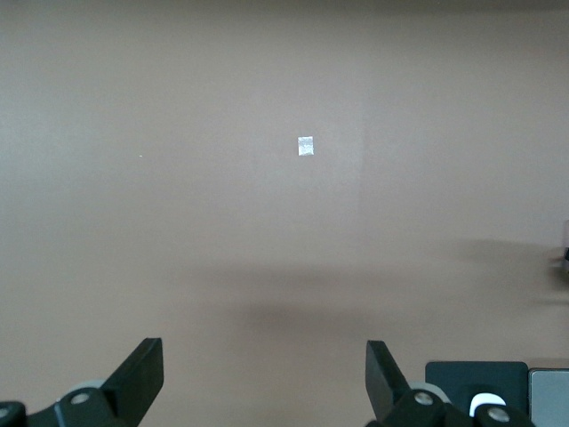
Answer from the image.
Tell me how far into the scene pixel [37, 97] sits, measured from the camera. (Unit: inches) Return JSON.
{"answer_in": 23.2}
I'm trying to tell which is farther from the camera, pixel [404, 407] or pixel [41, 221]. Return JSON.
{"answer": "pixel [41, 221]"}
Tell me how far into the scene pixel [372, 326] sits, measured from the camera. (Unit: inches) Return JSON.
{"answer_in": 22.5}
